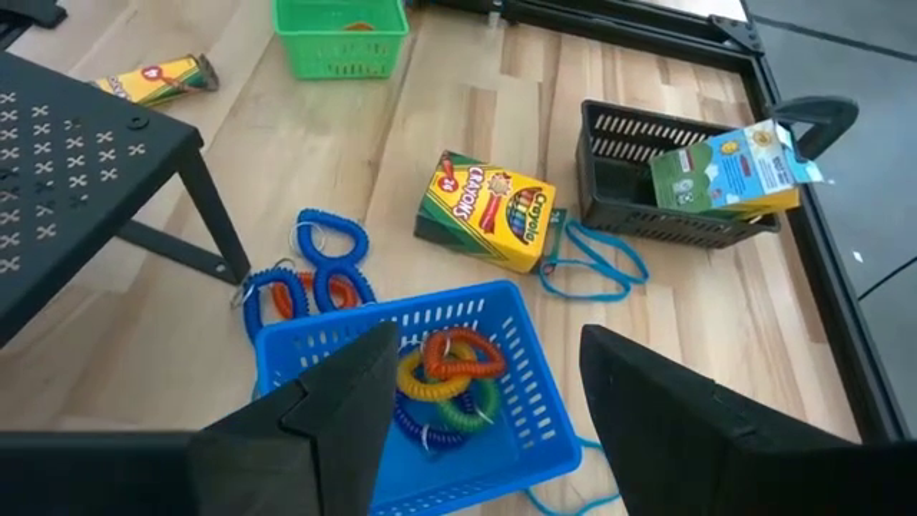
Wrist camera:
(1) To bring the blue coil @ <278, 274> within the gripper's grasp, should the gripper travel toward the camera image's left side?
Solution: Yes
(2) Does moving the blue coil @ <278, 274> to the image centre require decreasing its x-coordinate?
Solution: No
